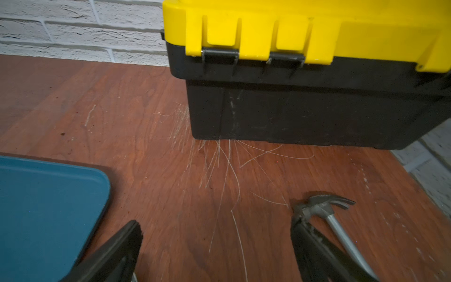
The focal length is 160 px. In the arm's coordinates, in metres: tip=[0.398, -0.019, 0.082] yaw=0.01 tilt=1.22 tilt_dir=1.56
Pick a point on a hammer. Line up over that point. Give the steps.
Hammer: at (324, 207)
Spot straight below the gripper: (215, 252)
Error right in the picture ≈ 0.108 m
Error up in the picture ≈ 0.035 m
Picture right, in the arm's axes = (cos(yaw), sin(yaw)) = (cos(0.01), sin(0.01)) = (1.000, 0.010)
Picture up, in the arm's axes = (-sin(yaw), cos(yaw)) = (-0.010, 1.000)
Move = error right · picture right + error up · picture up = 0.108 · (1.000, 0.010) + 0.035 · (-0.010, 1.000) = (0.108, 0.036) m
New position = tip + move = (0.398, -0.019) + (0.108, 0.036) = (0.506, 0.017) m
Length of the move = √(0.108² + 0.036²) = 0.114 m
Lined up before moving (within 0.02 m)? 0.114 ≥ 0.02, so no
